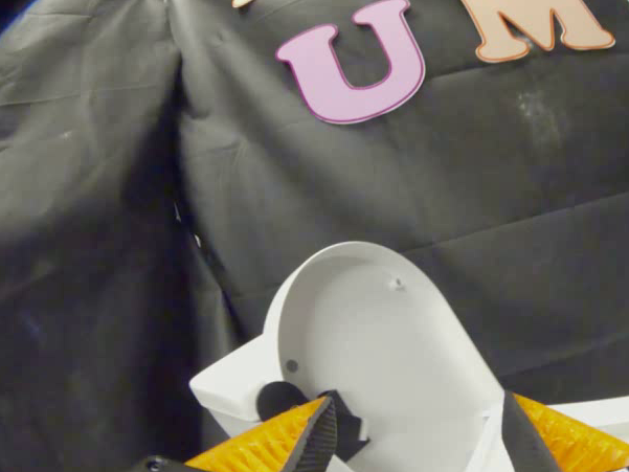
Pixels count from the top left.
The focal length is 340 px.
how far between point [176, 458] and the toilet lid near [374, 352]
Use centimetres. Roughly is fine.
41 centimeters
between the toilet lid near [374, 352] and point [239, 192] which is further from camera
point [239, 192]
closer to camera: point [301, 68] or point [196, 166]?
point [301, 68]
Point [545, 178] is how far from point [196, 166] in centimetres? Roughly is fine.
77 centimeters
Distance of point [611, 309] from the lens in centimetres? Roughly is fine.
50 centimeters
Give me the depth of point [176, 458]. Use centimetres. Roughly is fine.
41 centimeters
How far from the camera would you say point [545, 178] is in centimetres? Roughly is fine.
53 centimeters
